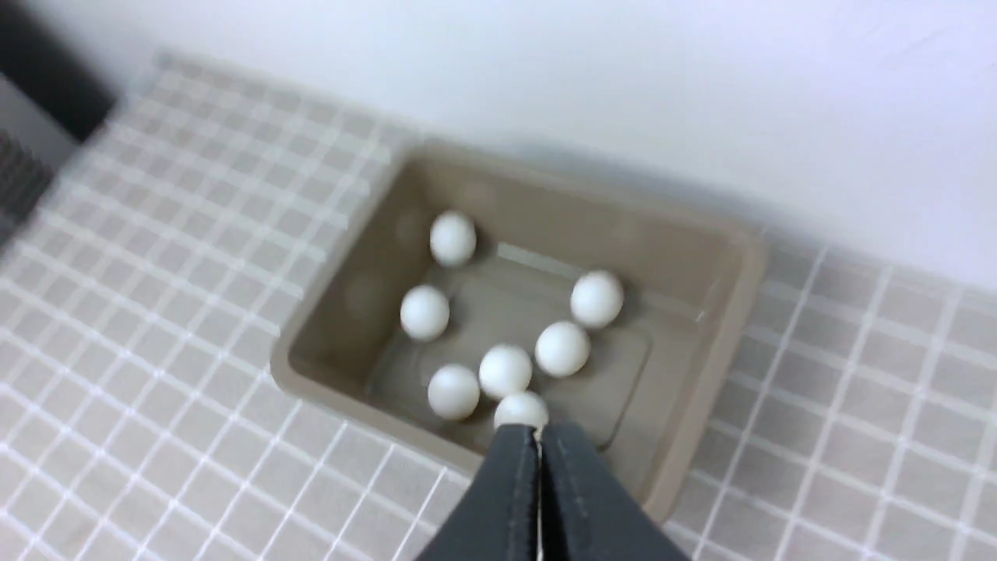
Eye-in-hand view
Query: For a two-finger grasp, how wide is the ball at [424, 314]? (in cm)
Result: 4.1 cm or so.
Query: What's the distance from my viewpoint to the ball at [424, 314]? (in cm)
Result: I'd estimate 58.0 cm.
